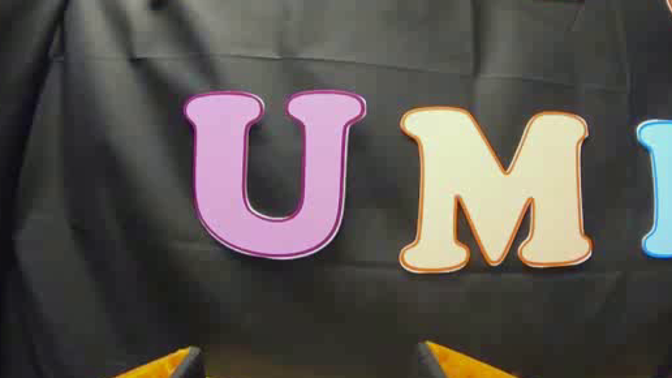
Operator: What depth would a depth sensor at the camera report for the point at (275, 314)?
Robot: 72.1 centimetres
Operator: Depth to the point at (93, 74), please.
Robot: 73.5 centimetres
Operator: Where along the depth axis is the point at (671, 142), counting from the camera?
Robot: 61.7 centimetres
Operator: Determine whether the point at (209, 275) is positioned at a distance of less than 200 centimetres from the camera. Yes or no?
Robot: yes
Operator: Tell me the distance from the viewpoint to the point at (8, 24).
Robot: 60.0 centimetres
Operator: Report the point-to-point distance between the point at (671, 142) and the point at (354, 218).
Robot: 64.9 centimetres
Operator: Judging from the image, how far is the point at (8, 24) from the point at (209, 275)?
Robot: 73.0 centimetres
